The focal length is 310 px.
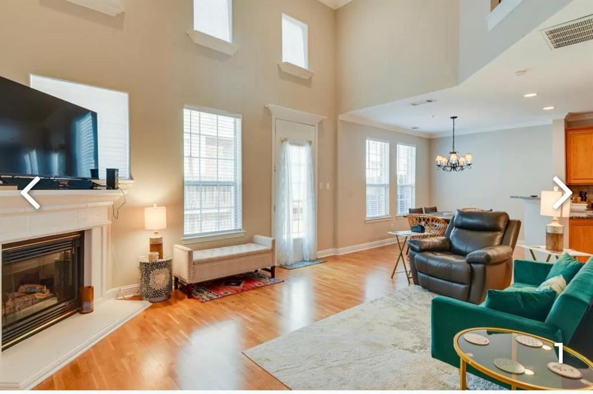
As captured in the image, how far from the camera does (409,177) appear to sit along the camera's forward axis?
26.6 feet

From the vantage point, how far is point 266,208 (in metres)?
5.18

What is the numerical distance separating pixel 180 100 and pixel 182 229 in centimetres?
175

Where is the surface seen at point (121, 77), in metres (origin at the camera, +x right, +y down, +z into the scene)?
(-2.10, -1.44, 3.70)

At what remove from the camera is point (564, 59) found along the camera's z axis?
346 centimetres

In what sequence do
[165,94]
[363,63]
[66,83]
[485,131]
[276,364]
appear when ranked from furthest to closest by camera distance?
[485,131] → [363,63] → [165,94] → [66,83] → [276,364]

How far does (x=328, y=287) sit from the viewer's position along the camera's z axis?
4191 mm

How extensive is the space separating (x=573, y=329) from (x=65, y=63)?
4832mm

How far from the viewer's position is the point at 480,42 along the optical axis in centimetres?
382

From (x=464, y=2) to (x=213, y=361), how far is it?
5.23 m

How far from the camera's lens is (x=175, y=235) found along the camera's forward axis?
4.19 m

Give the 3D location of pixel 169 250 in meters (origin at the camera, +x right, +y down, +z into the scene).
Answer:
(-1.71, 0.72, 4.13)

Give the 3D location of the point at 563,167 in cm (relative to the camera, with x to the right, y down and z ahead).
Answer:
(515, -57, 593)

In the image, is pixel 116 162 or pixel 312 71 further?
pixel 312 71

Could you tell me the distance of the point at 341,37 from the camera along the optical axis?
6.16 m

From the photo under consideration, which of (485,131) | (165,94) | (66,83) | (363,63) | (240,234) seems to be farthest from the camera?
(485,131)

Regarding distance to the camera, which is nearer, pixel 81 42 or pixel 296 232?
pixel 81 42

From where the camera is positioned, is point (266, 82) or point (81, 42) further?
point (266, 82)

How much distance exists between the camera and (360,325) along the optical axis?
2.98 meters

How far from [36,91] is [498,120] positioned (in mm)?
7866

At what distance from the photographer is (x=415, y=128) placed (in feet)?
25.5

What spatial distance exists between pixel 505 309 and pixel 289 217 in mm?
3825

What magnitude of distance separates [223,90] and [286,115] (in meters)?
1.20
